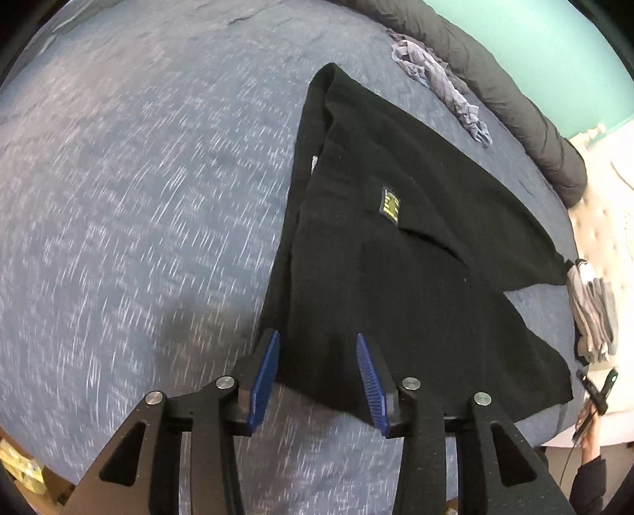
The small yellow label near (389, 205) and the crumpled grey garment near (445, 82) are 42 cm apart.
The range from the camera to the crumpled grey garment near (445, 82) is 37 cm.
Between point (521, 267) and the small yellow label near (389, 205), the greater distance from the camera belongs to point (521, 267).
As the crow flies, point (369, 189) to point (521, 267) is 34 cm.
Seen from the camera, point (488, 221) lies at a depth of 31 cm.
In the comparison between point (369, 189) and point (145, 363), the closer to the camera is point (145, 363).
Between point (420, 267) and point (375, 362), the nearer to the camera turns out to be point (375, 362).
Point (255, 92) appears at a camera distance of 21 cm.
